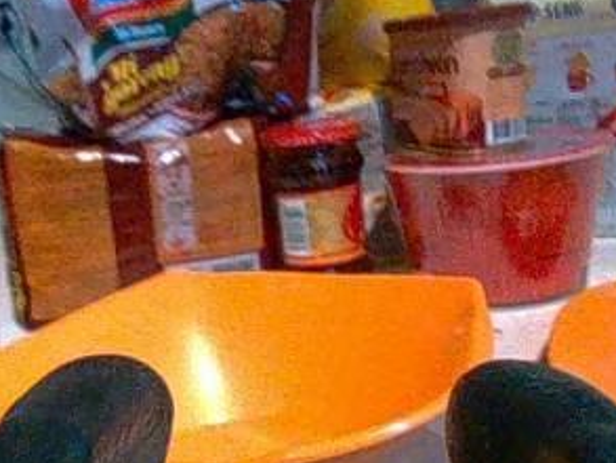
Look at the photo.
In this image, which is closer: the bowl seen at (255, 386) or the spot at (249, 165)? Answer in a sentence.
=> Of the bowl seen at (255, 386) and the spot at (249, 165), the camera is closer to the bowl seen at (255, 386).
Compared with the spot at (265, 95), is the spot at (436, 318) farther from the camera? Write 1 for yes and 0 for no.
=> 0
Report the depth value at the spot at (484, 95). Measure in cm. Answer in a sentence.
=> The spot at (484, 95) appears at a camera distance of 49.6 cm.
